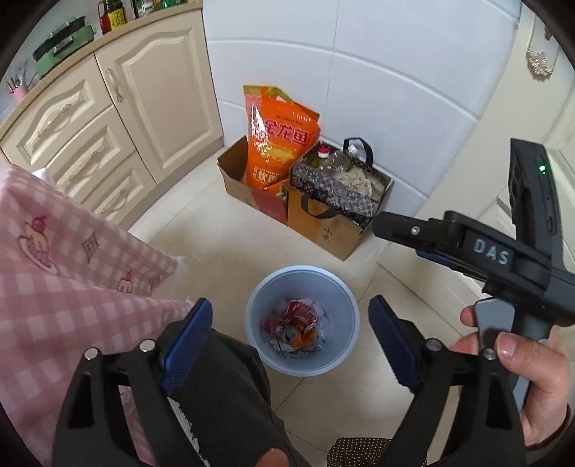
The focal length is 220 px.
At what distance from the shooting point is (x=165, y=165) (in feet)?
2.696

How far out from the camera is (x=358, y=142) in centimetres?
56.7

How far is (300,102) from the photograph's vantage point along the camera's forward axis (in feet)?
1.970

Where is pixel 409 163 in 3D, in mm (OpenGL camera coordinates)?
(336, 216, -526)

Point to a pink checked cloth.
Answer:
[72,287]

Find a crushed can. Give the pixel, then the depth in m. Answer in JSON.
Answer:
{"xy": [293, 340], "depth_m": 0.612}

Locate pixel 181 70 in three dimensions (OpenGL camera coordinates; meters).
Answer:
(-0.405, 0.638, -0.573)

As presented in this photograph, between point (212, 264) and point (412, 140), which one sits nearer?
point (412, 140)

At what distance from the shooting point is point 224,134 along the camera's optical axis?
3.239 feet

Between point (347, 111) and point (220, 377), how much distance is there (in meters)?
0.655

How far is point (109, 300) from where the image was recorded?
4.85 inches

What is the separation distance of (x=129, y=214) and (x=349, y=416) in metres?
1.179

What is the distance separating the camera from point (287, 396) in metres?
0.586

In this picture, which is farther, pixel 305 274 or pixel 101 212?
pixel 101 212

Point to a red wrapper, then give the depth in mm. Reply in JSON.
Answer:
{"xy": [300, 314], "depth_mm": 643}

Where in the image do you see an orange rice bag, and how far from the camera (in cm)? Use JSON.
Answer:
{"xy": [277, 144], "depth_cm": 68.3}

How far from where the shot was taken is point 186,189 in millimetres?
951

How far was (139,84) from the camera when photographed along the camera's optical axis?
0.478 m

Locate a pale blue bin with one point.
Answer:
[259,316]

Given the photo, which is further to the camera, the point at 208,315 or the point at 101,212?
the point at 101,212

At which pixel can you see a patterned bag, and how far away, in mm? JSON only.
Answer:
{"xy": [334, 190], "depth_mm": 574}

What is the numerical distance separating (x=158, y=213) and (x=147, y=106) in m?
0.492

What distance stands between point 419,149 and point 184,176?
993 mm
